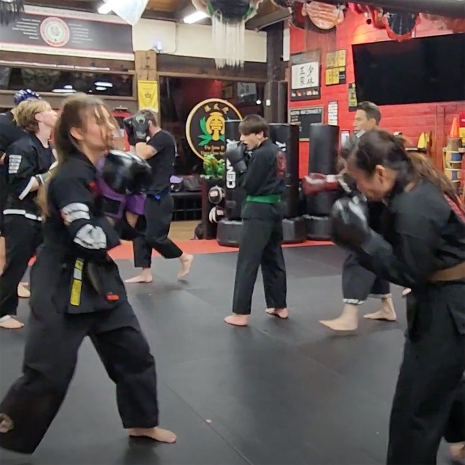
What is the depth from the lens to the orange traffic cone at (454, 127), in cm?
602.0
